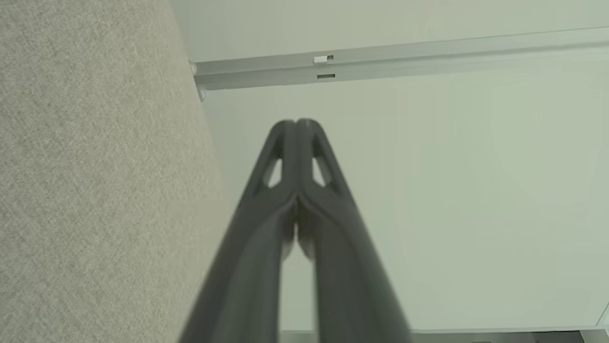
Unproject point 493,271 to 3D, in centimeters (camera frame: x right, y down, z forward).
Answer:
(46.3, 24.3, 109.6)

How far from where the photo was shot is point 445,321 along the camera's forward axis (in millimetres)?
1264

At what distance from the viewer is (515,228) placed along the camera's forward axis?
3.211ft

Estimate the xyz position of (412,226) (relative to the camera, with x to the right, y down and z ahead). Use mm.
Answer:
(244, 121, 993)

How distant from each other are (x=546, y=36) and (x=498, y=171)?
30.1cm

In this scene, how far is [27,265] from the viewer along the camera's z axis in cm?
18.4

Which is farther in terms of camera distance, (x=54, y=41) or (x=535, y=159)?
(x=535, y=159)

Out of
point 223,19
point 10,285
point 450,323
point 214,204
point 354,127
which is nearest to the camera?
point 10,285

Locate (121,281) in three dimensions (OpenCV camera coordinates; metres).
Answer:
(-0.110, 0.067, 0.260)

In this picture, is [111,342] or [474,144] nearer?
[111,342]

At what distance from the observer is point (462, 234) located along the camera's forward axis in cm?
100.2

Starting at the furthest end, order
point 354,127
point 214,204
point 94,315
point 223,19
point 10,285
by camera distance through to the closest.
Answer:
point 354,127, point 223,19, point 214,204, point 94,315, point 10,285

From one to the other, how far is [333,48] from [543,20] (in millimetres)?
320

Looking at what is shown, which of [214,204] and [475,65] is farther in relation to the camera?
[475,65]

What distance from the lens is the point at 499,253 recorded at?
1044 millimetres

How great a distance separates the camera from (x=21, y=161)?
0.587ft

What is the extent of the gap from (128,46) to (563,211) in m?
0.95

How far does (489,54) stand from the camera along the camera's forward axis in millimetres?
673

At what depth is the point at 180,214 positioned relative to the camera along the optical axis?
0.36 meters

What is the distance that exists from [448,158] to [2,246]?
31.12 inches

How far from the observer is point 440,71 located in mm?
697

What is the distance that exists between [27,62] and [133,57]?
0.11 meters

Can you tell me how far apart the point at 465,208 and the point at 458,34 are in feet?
1.39
